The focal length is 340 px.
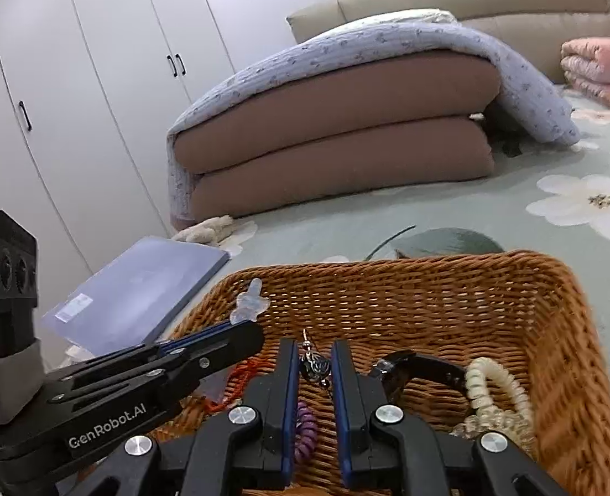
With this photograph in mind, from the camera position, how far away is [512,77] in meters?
0.42

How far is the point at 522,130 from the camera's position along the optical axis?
20.21 inches

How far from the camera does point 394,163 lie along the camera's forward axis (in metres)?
0.52

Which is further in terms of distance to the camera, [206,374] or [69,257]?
[69,257]

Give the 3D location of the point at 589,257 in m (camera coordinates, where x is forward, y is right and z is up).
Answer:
(0.242, 0.273, -0.006)

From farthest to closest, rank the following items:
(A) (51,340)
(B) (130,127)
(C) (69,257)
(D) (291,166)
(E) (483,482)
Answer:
1. (B) (130,127)
2. (C) (69,257)
3. (A) (51,340)
4. (D) (291,166)
5. (E) (483,482)

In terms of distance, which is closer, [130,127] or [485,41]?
[485,41]

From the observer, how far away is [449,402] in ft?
0.58

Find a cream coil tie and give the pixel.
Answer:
(499, 387)

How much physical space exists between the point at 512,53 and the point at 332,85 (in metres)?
0.31

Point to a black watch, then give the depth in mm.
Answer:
[421,365], 172 mm

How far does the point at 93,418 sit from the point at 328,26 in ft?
5.63

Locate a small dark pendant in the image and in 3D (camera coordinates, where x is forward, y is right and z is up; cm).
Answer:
[316, 365], at (11.8, 0.4, -4.2)

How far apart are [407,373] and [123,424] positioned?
0.14 metres

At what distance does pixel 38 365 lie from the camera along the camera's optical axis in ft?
0.41

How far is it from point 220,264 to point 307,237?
0.448 feet

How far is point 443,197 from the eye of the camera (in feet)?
1.52

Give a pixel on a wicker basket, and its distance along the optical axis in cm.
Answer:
(576,337), 12.7 cm

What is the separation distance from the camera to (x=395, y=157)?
1.694 feet

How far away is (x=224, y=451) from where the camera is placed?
61 millimetres

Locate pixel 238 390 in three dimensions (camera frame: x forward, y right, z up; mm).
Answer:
(235, -50, -106)

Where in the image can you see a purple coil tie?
(306, 429)
